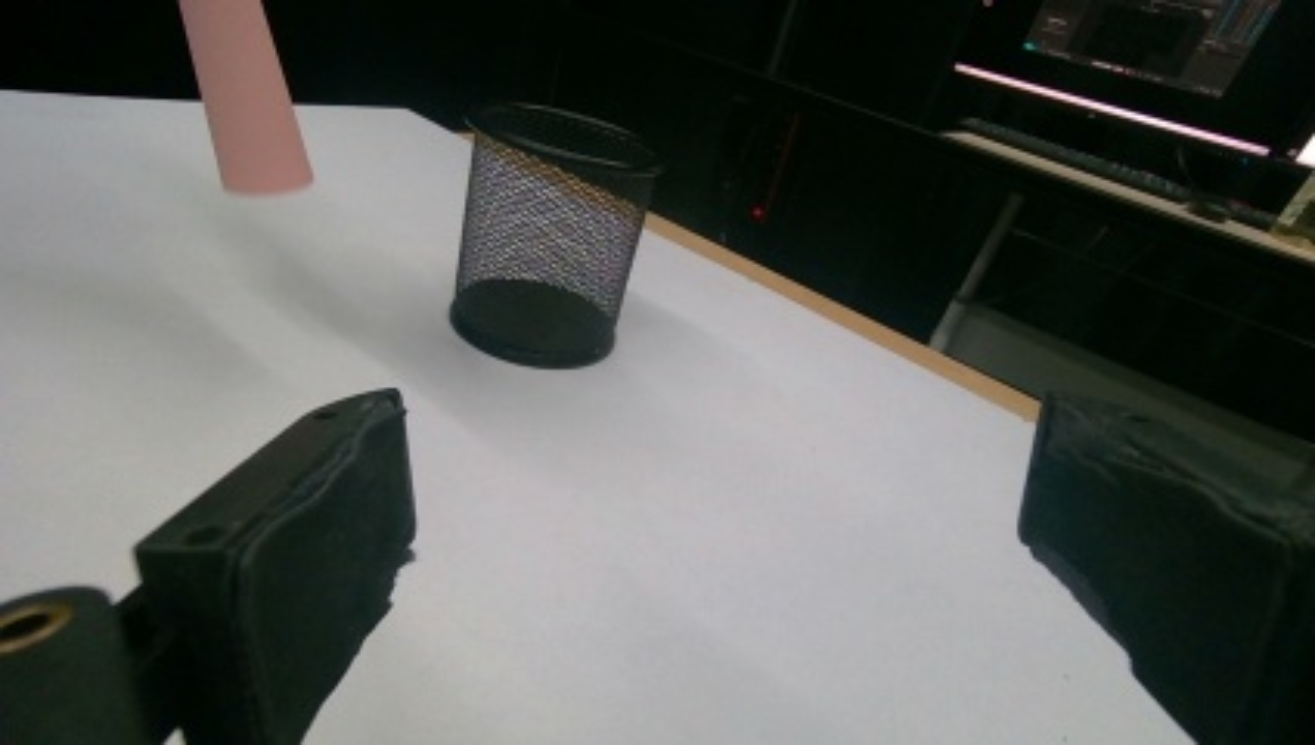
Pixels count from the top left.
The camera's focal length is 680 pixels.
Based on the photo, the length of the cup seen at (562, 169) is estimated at 126 mm.
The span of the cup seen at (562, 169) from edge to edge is 75 mm.
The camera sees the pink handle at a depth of 230 mm.
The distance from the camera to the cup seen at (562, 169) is 266 mm.
